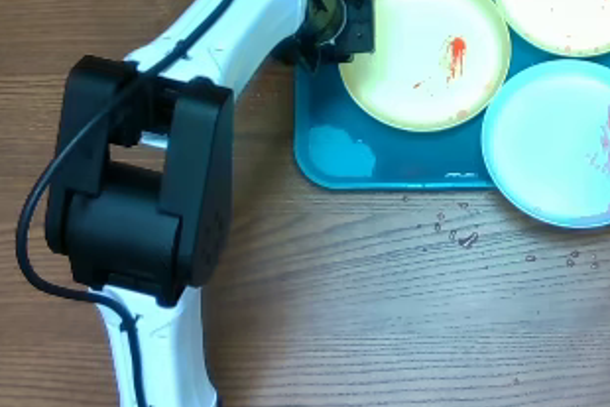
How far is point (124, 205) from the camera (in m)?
0.52
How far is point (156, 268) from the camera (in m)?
0.52
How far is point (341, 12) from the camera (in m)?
0.83
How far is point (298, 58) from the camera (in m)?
0.86
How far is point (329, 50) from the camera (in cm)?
85.6
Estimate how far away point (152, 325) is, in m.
0.56
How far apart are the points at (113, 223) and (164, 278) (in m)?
0.04
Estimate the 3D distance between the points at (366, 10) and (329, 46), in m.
0.05
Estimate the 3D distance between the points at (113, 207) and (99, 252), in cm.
2.9
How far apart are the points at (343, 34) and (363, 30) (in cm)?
2.0
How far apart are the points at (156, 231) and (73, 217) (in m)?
0.05
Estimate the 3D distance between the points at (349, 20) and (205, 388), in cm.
35.7
